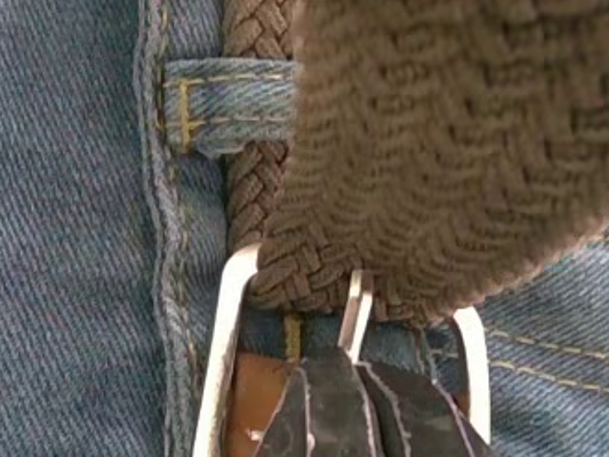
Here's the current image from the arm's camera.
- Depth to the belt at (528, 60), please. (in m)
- Estimated at 0.055 m.
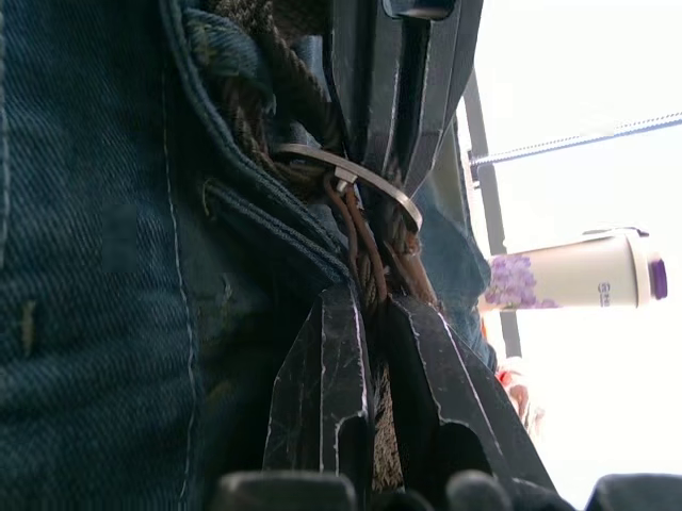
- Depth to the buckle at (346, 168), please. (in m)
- Estimated at 0.096 m.
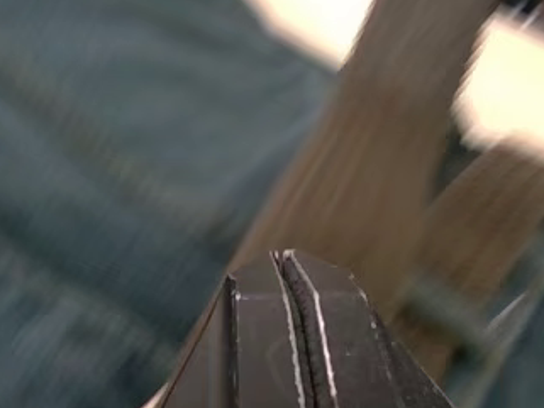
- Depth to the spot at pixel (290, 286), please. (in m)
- Estimated at 0.079 m.
